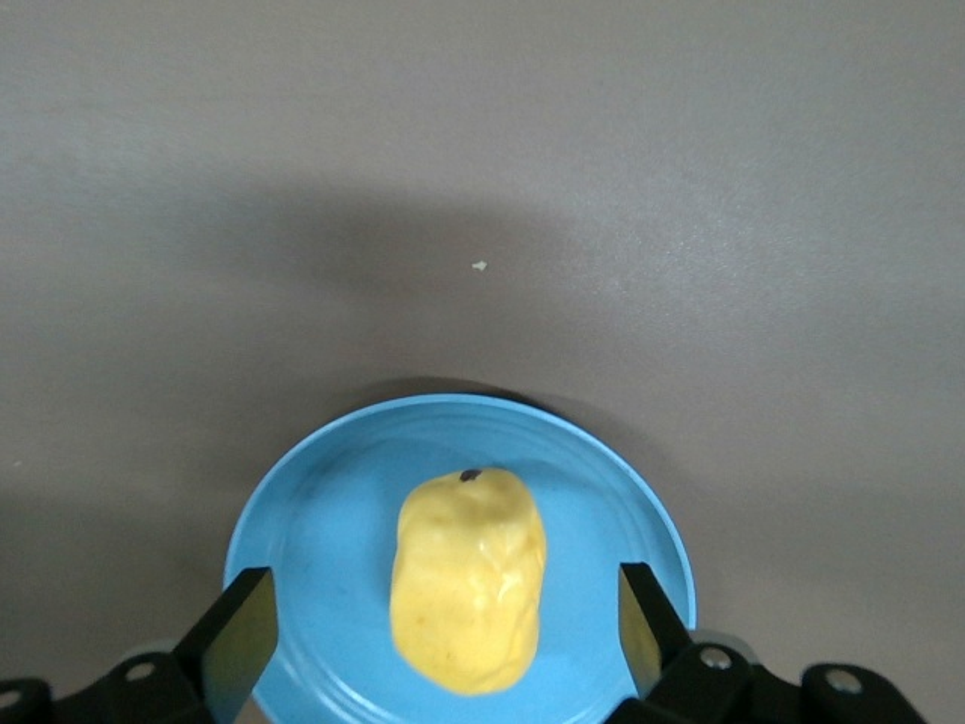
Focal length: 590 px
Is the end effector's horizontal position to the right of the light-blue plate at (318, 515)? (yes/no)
yes

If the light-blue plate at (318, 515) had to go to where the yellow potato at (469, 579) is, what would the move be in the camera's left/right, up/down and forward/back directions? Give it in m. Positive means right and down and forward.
(0.069, 0.012, -0.046)

